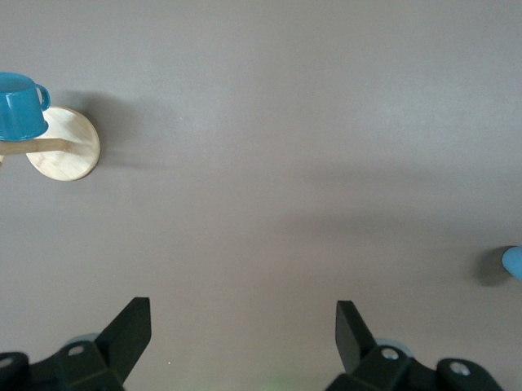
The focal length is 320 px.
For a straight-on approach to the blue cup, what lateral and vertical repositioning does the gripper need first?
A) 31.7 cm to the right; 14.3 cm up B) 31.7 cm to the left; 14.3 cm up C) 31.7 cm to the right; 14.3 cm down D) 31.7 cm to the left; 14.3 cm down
B

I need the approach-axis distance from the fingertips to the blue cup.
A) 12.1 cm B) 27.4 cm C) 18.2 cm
B

